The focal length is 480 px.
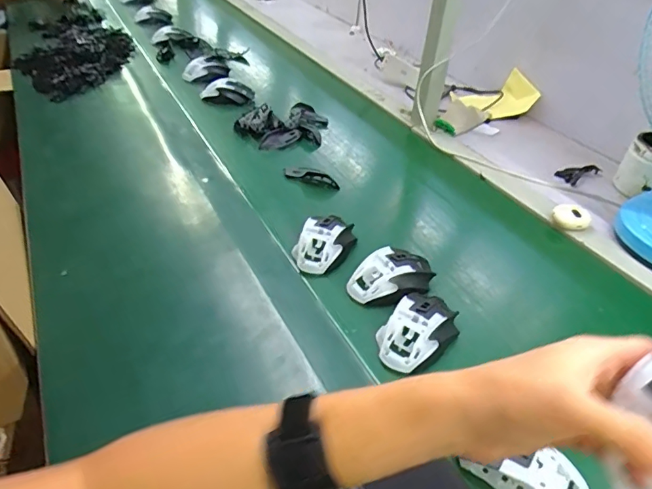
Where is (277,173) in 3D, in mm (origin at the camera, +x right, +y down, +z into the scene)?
(-81, -119, 797)

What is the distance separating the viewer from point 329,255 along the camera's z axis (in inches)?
24.36

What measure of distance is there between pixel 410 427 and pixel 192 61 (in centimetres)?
105.8

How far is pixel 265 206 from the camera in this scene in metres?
0.77

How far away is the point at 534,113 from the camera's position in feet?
3.43

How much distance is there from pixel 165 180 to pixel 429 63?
20.94 inches

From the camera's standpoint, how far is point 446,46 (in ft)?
2.94

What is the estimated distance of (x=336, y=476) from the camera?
271 mm

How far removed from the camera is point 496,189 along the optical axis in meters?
0.82

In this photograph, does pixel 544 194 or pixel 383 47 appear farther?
pixel 383 47

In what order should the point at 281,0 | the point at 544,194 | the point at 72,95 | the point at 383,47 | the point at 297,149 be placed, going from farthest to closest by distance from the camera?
the point at 281,0 → the point at 383,47 → the point at 72,95 → the point at 297,149 → the point at 544,194

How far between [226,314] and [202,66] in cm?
79.0

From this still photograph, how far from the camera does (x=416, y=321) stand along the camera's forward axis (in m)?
0.51

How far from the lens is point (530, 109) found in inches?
41.02

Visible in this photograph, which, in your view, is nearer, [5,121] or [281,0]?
[5,121]

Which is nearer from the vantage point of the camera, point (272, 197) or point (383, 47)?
point (272, 197)

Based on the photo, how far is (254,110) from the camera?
3.142 feet

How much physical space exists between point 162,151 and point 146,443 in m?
0.64

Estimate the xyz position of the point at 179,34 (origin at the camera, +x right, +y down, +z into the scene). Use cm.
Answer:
(-39.9, -57.4, 129.9)

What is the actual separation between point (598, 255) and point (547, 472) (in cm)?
39.0

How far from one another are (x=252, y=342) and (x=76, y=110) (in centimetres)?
72.3

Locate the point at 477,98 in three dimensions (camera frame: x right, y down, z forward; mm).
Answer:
(350, -338, 1101)

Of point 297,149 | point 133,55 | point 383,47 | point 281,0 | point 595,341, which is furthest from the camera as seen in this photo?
point 281,0
